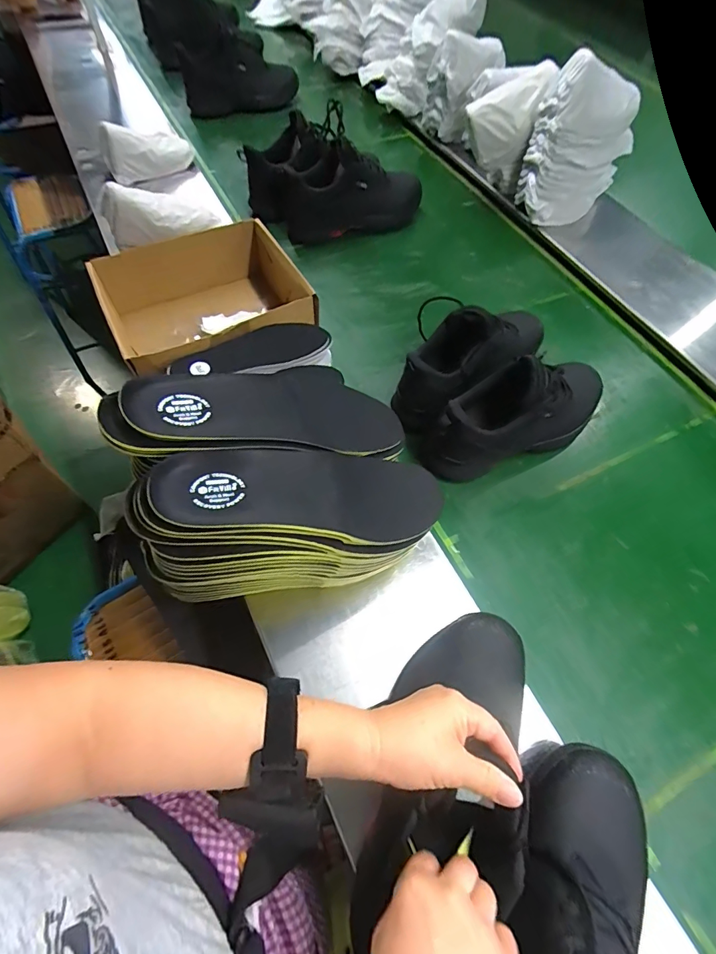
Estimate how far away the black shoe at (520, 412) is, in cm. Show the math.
Opposite edges: (429, 470), (596, 370)
Physical size parallel to the image plane ≈ 26.8 cm
Size in pixels = √((596 − 429)² + (470 − 370)²) = 195 px
Focal length ≈ 420 px
Depth = focal length × physical size / size in pixels = 420 × 26.8 / 195 = 57.7 cm
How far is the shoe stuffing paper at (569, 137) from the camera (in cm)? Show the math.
Opposite edges: (619, 74), (531, 222)
Physical size parallel to the image plane ≈ 33.5 cm
Size in pixels = √((619 − 531)² + (222 − 74)²) = 172 px
Depth = focal length × physical size / size in pixels = 420 × 33.5 / 172 = 81.8 cm
